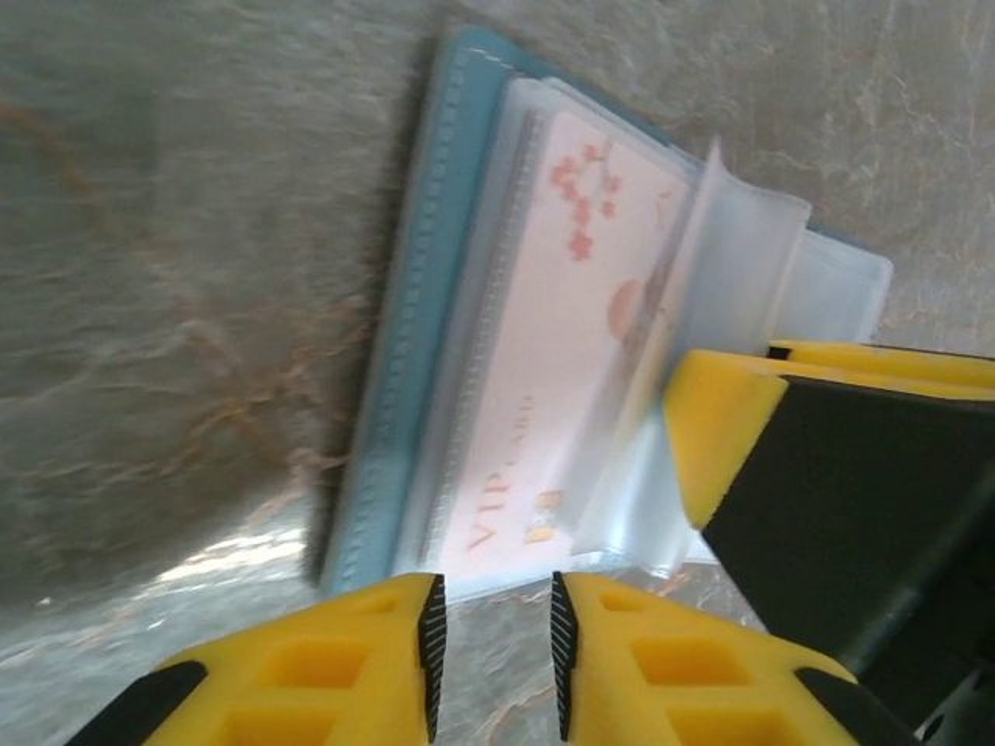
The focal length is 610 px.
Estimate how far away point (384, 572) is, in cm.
11.6
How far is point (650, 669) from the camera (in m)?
0.070
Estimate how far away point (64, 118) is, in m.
0.075
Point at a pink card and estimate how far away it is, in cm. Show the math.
Location: (588, 264)
Endpoints: (493, 572), (622, 132)
Size in the image = sqrt((622 - 493)^2 + (572 - 132)^2) = 459 px
True size: about 9.0 cm
Distance = focal length * true size / size in the image = 610 * 9.0 / 459 = 12.0 cm
